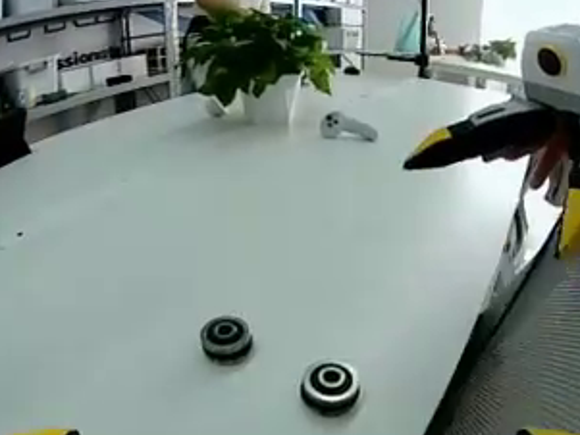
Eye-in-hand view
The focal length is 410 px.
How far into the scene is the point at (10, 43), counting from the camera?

It's about 2.03m away.

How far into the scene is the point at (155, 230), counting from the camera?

It's about 0.53m away.

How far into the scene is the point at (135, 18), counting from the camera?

It's about 2.63m away.

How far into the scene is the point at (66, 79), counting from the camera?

It's about 2.17m away.

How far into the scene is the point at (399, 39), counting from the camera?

It's about 1.99m away.

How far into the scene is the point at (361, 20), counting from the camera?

It's about 4.31m away.

